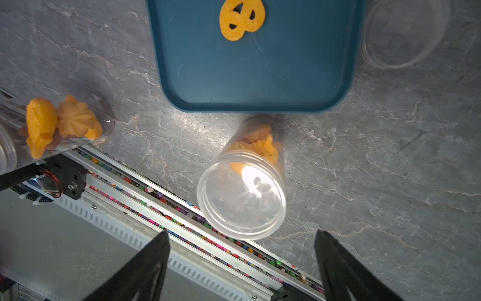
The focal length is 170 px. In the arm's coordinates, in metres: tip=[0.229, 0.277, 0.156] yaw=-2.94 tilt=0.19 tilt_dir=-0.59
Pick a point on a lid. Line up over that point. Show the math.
Lid: pixel (246, 170)
Going straight down, the gripper lands at: (257, 149)
Gap right in the picture ≈ -0.003 m
Gap up in the picture ≈ 0.023 m (measured parallel to the ground, though from here the point appears below the landing spot)
Picture right, in the arm's axes = (cos(yaw), sin(yaw)) = (cos(-2.94), sin(-2.94)) = (-0.980, -0.200)
Picture up, in the arm's axes = (-sin(yaw), cos(yaw)) = (0.200, -0.980)
Move = gap right * picture right + gap up * picture up = -0.003 * (-0.980, -0.200) + 0.023 * (0.200, -0.980) = (0.008, -0.022) m
New position = tip + move = (0.229, 0.277) + (0.008, -0.022) = (0.237, 0.255) m
Length of the move = sqrt(0.008^2 + (-0.022)^2) = 0.023 m
Lined up to begin with (within 0.02 m)? 0.023 >= 0.02, so no
